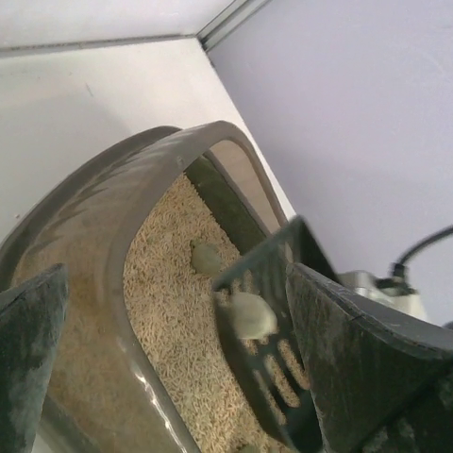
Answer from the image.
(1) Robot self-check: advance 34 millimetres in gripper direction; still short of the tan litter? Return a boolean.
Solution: true
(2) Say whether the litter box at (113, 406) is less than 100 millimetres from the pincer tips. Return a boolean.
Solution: true
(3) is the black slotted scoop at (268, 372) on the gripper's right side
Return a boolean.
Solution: true
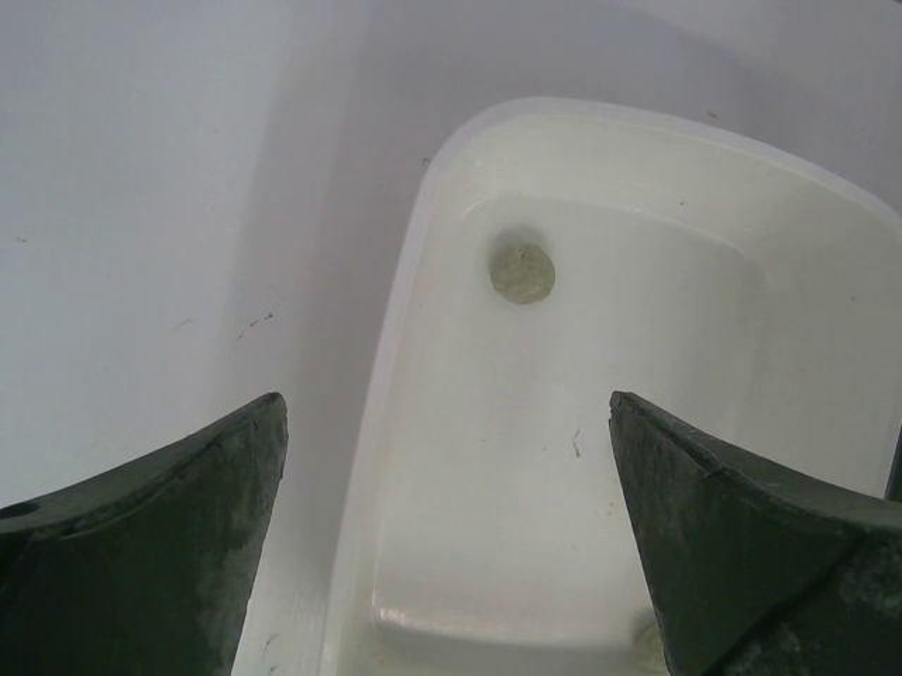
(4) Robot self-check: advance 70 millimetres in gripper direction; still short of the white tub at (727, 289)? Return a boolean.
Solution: true
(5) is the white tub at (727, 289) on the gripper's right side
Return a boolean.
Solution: true
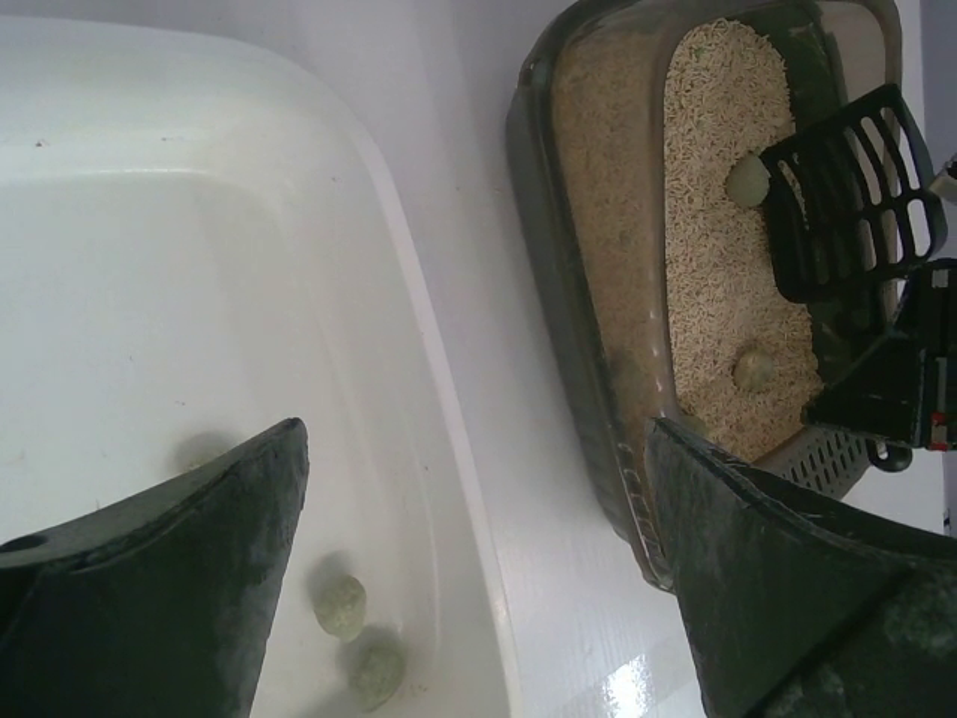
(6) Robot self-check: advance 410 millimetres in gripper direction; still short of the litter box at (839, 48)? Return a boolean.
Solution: false
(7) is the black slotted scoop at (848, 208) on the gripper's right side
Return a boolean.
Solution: true
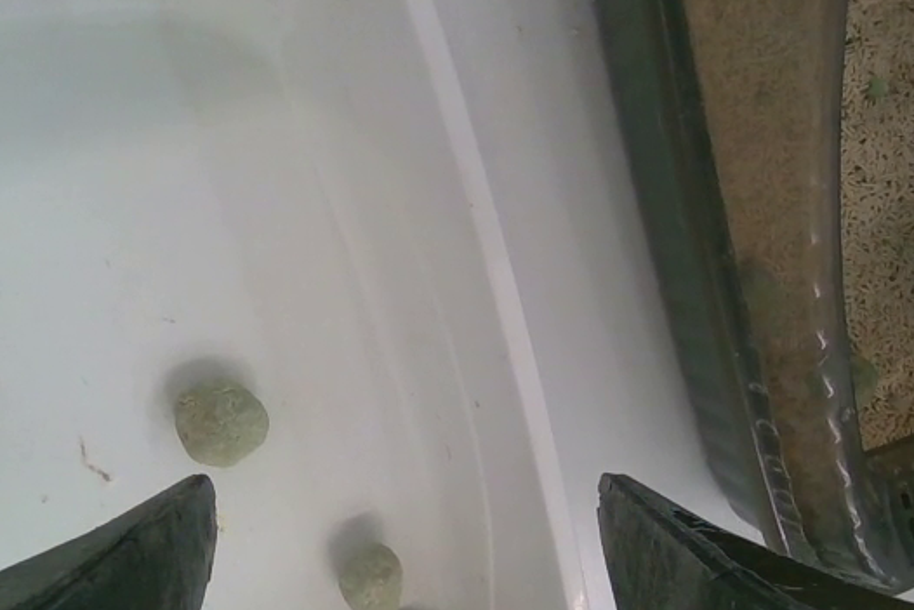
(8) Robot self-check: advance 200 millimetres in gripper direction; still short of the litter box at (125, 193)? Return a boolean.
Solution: false
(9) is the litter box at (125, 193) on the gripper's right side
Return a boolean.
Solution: false
